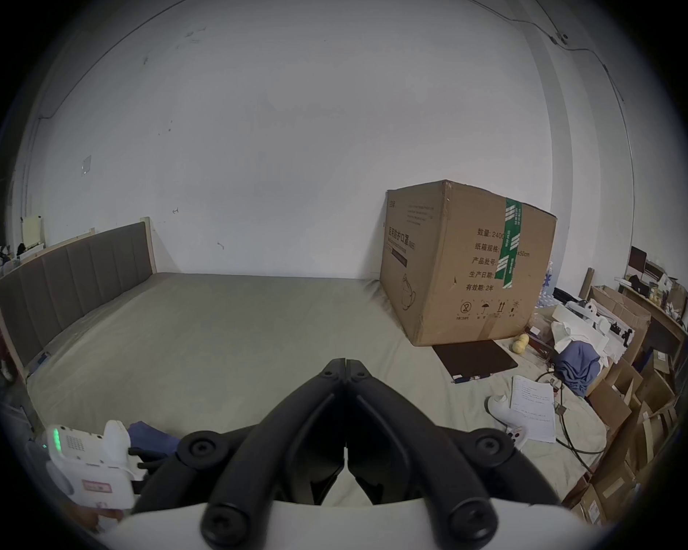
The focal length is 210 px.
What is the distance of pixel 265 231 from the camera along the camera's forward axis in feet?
3.456

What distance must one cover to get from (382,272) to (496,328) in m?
0.643

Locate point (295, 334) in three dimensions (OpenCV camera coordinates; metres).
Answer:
(-0.155, 0.189, 0.628)

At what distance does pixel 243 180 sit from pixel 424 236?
0.945 m

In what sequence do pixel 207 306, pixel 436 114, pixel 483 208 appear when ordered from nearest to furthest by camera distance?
pixel 483 208, pixel 207 306, pixel 436 114

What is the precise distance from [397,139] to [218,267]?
1240mm

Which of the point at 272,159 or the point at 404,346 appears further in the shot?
the point at 272,159

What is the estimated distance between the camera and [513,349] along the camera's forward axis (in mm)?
547

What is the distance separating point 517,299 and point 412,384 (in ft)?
1.642

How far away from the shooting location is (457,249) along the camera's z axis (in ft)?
1.651

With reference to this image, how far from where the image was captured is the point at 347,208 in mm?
1044

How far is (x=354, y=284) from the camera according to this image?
1079mm

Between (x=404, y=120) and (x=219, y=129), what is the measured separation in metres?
1.020

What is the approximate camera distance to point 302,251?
1104 millimetres

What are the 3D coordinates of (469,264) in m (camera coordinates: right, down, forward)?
(0.353, -0.030, 0.518)

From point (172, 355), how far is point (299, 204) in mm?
879

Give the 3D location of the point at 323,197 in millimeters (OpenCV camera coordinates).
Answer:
(-105, -399, 1019)

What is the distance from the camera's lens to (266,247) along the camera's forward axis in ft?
3.547

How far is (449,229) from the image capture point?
0.486 meters

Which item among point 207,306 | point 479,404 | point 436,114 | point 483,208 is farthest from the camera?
point 436,114

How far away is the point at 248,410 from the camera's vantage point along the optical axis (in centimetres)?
34.5

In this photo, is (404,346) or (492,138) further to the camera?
(492,138)
